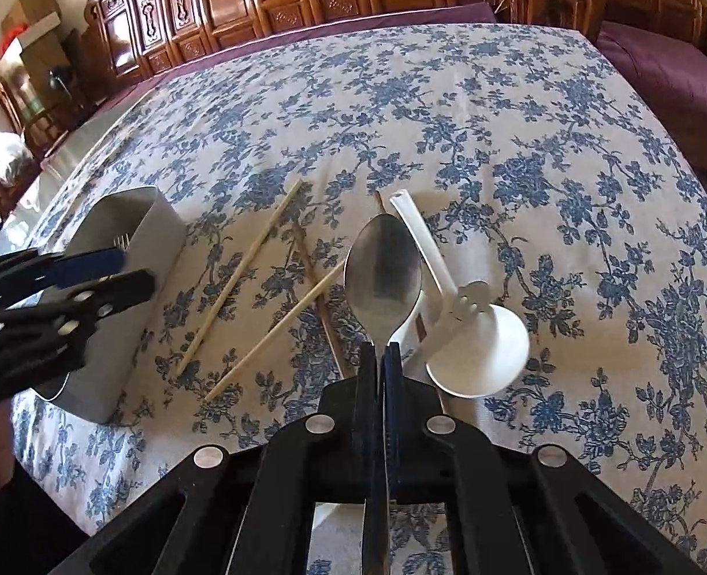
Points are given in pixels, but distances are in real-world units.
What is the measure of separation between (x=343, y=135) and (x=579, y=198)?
23.3cm

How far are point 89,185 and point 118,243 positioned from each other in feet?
0.874

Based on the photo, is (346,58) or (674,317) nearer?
(674,317)

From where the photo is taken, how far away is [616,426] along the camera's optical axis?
14.4 centimetres

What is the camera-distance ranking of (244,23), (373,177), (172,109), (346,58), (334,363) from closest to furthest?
(334,363) → (373,177) → (346,58) → (172,109) → (244,23)

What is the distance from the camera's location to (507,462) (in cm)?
7.1

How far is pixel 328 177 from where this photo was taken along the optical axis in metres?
0.305

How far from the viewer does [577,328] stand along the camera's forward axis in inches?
7.10

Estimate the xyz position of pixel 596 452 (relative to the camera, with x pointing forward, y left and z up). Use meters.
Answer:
(0.140, -0.125, -0.090)

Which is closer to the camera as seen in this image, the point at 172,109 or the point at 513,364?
the point at 513,364

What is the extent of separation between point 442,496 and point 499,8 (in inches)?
46.39

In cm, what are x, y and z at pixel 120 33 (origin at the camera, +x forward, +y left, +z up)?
(116.7, 123.1, 125.1)

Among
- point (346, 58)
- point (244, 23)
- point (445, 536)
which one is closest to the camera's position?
point (445, 536)

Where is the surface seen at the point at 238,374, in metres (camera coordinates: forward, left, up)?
(0.219, 0.075, -0.057)

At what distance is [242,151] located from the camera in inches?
14.62

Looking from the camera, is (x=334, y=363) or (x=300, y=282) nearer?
(x=334, y=363)

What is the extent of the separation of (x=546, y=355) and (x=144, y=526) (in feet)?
0.650

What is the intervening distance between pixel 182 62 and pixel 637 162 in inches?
67.52

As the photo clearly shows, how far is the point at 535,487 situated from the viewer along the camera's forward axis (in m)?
0.060

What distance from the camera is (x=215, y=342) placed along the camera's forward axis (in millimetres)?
236

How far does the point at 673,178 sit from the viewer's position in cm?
21.6

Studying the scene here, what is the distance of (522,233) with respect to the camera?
0.742 ft

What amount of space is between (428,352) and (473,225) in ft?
0.344
